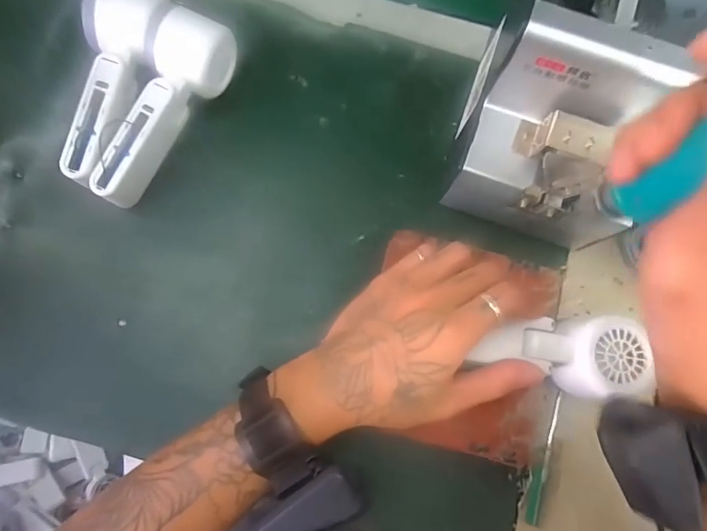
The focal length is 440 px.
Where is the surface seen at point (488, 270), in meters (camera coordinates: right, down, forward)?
(0.085, 0.003, 0.283)

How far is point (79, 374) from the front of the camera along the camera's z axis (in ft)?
1.163

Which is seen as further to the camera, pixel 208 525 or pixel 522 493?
pixel 522 493

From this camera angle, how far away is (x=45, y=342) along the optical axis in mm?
352

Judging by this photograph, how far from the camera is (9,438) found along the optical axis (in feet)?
2.443

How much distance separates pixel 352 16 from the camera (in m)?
0.416

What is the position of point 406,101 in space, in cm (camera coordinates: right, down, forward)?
(4.7, -14.5, 39.8)

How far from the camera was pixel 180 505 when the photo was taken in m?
0.257

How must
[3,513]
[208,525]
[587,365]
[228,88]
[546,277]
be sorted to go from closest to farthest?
[208,525] → [587,365] → [546,277] → [228,88] → [3,513]

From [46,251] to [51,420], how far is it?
0.445ft

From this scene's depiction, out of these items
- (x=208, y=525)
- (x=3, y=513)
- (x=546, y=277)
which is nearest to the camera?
(x=208, y=525)

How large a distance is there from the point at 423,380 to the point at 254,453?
0.110 meters

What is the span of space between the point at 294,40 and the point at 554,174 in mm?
255

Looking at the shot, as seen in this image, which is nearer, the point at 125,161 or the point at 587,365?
the point at 587,365

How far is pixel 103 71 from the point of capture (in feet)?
1.126

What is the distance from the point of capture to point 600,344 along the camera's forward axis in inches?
11.62

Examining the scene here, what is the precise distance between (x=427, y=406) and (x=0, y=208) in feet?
1.191

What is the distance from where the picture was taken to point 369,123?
39.5 cm

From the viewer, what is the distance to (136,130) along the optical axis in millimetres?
338

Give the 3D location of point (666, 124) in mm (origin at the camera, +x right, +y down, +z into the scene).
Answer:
(126, -56, 183)

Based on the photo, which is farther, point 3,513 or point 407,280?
point 3,513

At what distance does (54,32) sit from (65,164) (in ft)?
0.468

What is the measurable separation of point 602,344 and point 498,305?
0.290ft
